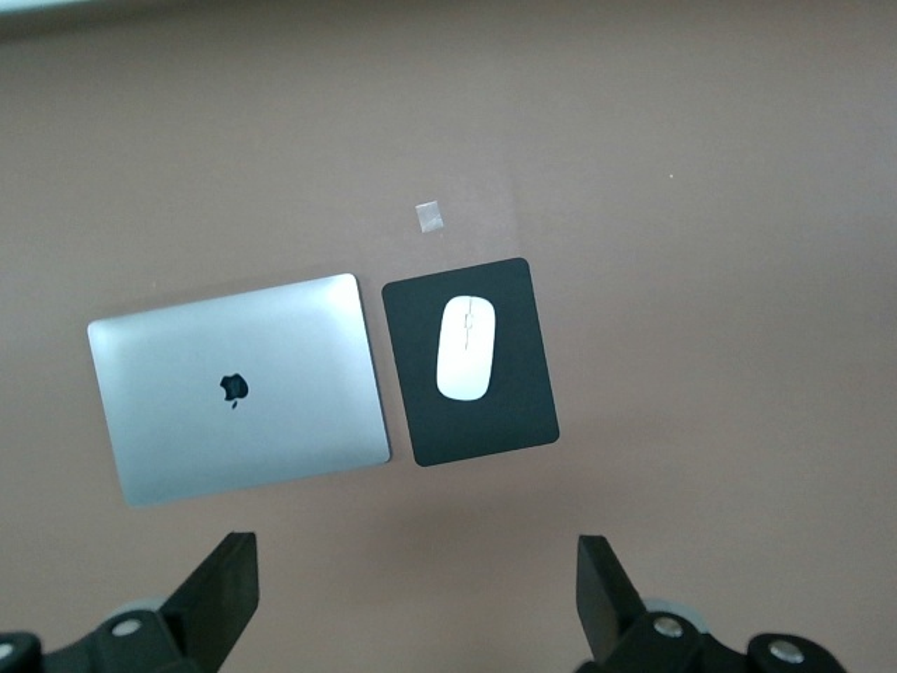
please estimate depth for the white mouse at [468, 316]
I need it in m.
About 0.586 metres
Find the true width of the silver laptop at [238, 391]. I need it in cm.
About 21.2 centimetres
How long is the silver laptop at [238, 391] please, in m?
About 0.304 metres
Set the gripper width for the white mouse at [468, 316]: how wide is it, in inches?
About 2.3 inches
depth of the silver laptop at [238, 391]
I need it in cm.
About 59.5 centimetres
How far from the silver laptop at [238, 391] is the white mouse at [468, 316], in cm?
About 26.5 centimetres
